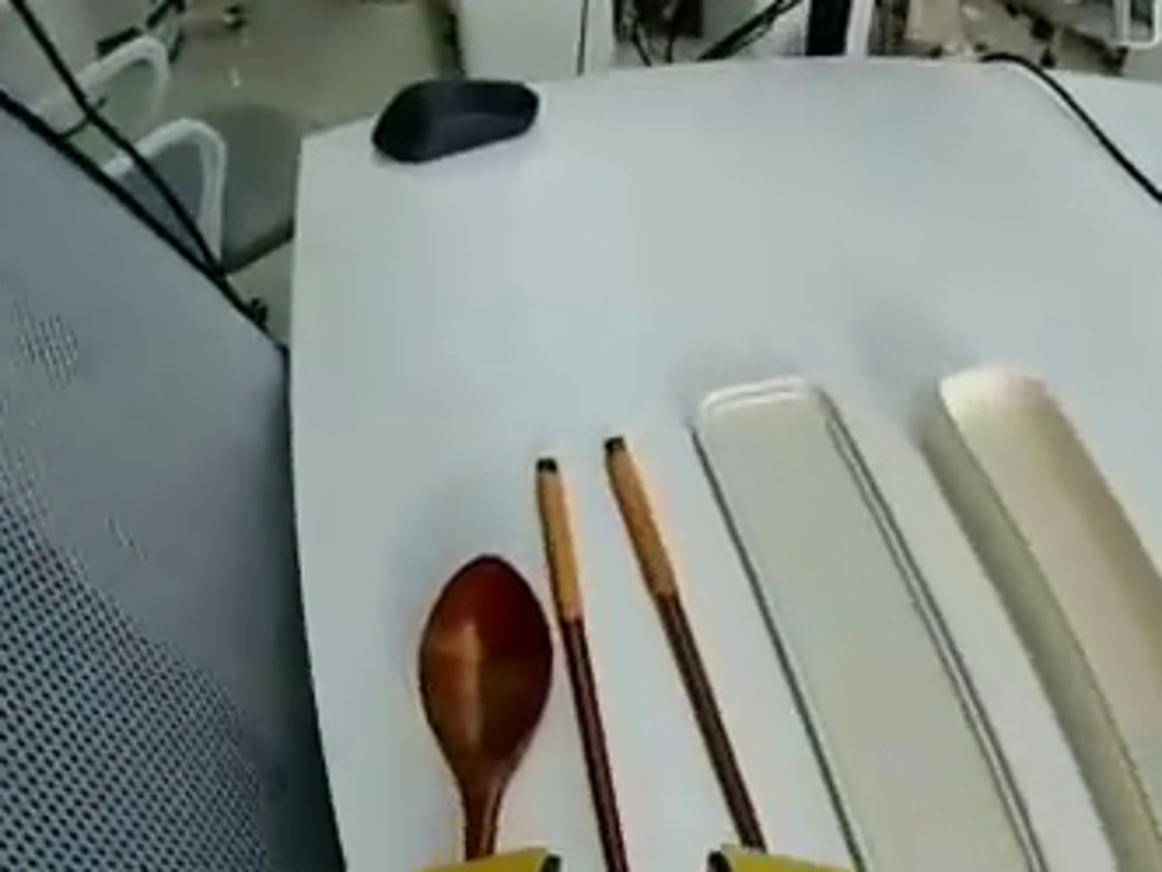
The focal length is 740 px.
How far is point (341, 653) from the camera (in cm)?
22.4
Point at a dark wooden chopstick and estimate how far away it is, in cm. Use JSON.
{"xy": [547, 467], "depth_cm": 26.0}
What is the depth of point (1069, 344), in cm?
30.0
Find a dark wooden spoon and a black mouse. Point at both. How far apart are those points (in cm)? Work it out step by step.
Dark wooden spoon: pixel (484, 653), depth ≈ 21.0 cm
Black mouse: pixel (435, 117), depth ≈ 37.4 cm
Gap across the image ≈ 28.0 cm
Depth gap = 37.4 - 21.0 = 16.4 cm
Straight-line distance = √(gap across the image² + depth gap²) = √(28.0² + 16.4²) = 32.4 cm
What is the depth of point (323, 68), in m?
2.304
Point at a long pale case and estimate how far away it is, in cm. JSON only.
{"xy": [904, 740], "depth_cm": 20.5}
